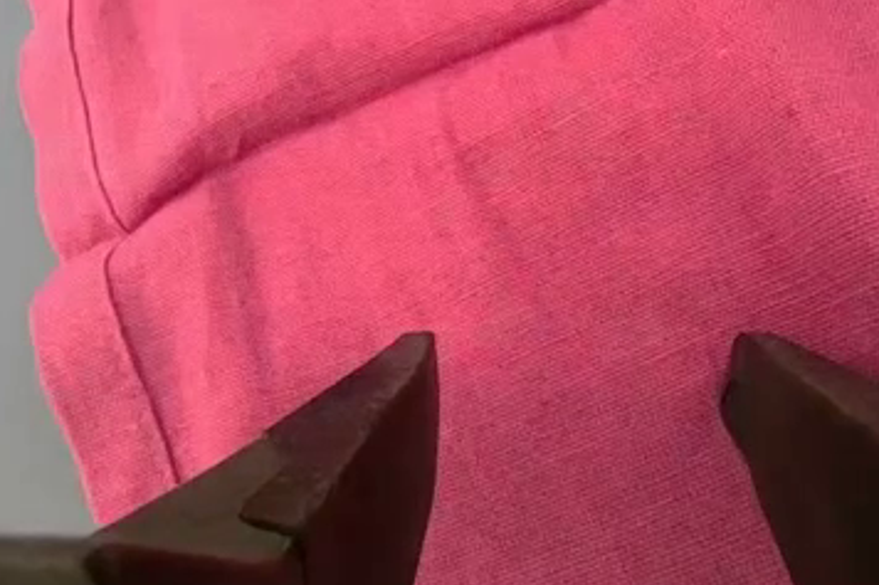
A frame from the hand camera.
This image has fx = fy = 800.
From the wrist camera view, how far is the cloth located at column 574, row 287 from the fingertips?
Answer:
About 1.5cm from the cloth located at column 574, row 287.
